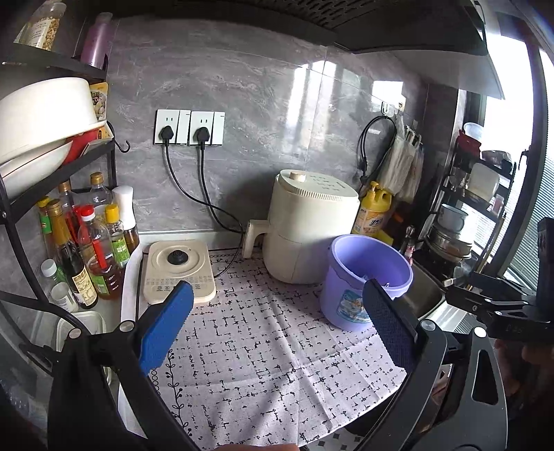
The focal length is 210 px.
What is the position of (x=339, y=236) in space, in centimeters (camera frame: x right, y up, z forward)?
(14.2, -3.2, 47.0)

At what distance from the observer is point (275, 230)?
505 millimetres

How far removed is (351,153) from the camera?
2.241 ft

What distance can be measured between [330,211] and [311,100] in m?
0.341

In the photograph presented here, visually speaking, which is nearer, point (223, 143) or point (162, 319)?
point (162, 319)

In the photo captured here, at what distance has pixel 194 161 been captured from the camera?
50.5 cm

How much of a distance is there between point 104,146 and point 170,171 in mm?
199

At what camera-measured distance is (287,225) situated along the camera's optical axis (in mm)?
473

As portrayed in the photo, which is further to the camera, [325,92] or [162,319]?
[325,92]

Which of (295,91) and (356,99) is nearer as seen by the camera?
(295,91)

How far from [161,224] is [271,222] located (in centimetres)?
31.7

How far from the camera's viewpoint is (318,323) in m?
0.439

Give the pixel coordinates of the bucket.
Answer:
(361, 280)

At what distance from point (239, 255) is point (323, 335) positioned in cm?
33.4

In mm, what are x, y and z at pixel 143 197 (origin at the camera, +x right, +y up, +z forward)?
(-356, 68, 490)

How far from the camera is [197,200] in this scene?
20.99 inches

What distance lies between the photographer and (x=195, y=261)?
51.5 cm

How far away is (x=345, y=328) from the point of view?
1.364 feet
